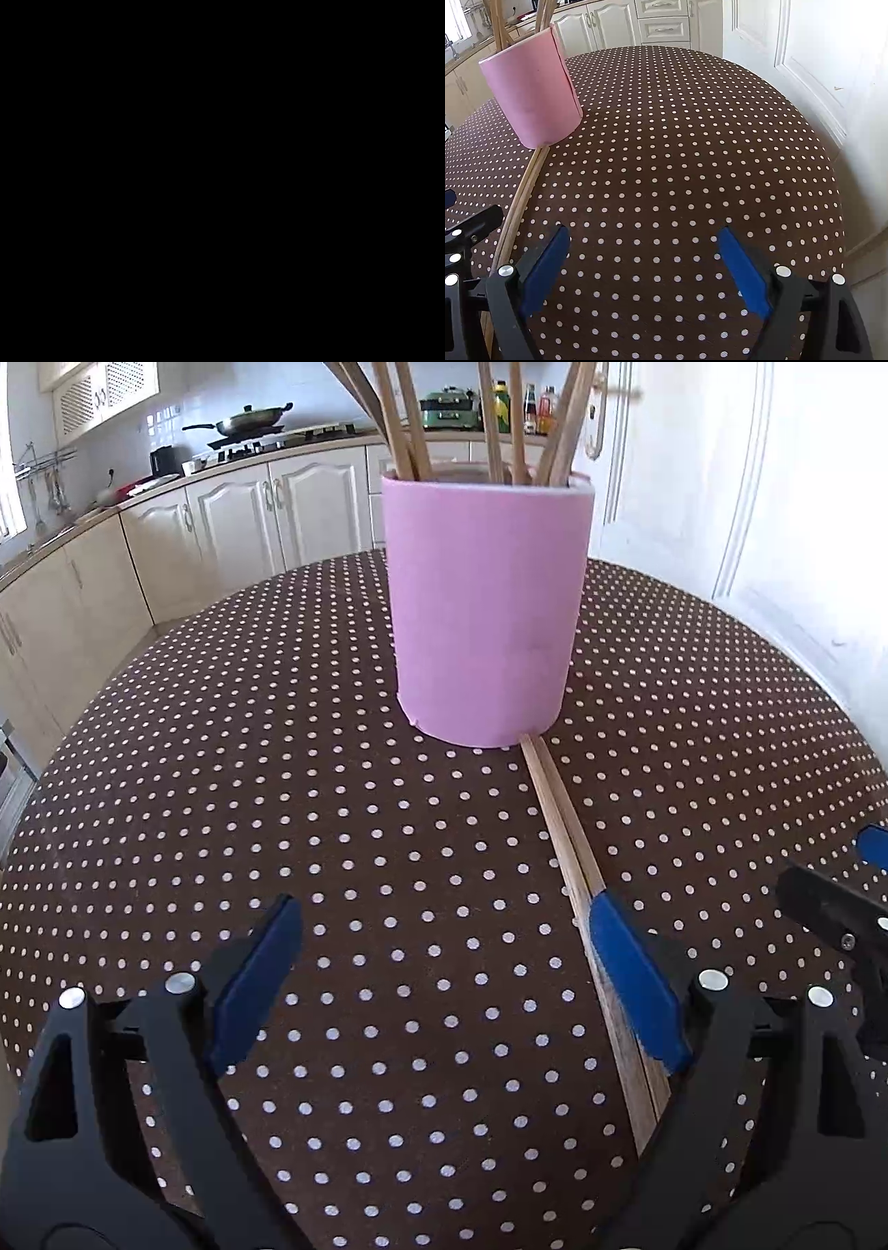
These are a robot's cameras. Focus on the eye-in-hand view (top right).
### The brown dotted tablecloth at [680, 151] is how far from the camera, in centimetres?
~16.8 centimetres

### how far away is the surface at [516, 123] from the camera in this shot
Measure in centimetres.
~15.8 centimetres

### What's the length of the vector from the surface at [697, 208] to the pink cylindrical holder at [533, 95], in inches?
~6.1 inches

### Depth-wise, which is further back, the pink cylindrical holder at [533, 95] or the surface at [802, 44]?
the surface at [802, 44]

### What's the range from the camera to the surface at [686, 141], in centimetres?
~17.5 centimetres

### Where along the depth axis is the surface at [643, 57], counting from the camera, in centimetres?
~29.4 centimetres

